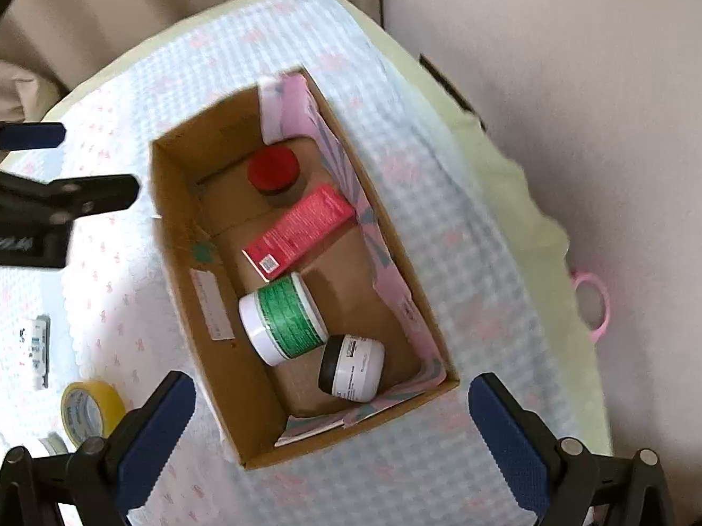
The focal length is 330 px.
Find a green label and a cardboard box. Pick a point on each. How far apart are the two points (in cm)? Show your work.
Green label: pixel (283, 312), depth ≈ 25.3 cm
Cardboard box: pixel (206, 202), depth ≈ 34.1 cm
Difference across the image ≈ 15.3 cm
Depth difference = 34.1 - 25.3 = 8.8 cm
Straight-line distance = √(difference across the image² + depth difference²) = √(15.3² + 8.8²) = 17.7 cm
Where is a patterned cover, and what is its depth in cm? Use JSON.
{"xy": [401, 515], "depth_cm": 25.7}
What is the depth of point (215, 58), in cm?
39.7
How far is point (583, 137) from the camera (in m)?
0.29
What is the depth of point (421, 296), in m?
0.21
